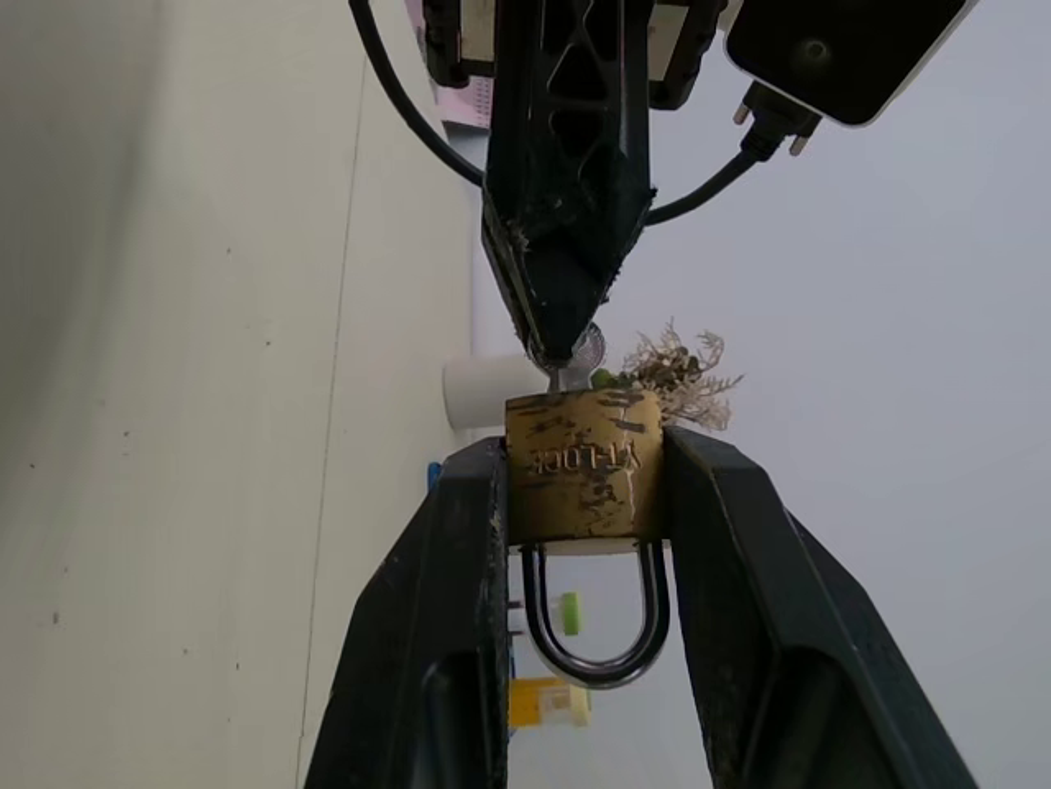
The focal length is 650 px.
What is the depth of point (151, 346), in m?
0.220
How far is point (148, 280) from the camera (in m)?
0.222
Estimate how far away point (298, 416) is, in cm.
32.4
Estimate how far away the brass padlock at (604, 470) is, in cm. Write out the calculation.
Physical size ≈ 2.2 cm
Opposite edges: (509, 470), (660, 470)
Size in the image = 660 − 509 = 151 px
Distance = focal length × physical size ÷ size in the image = 650 × 2.2 ÷ 151 = 9.5 cm
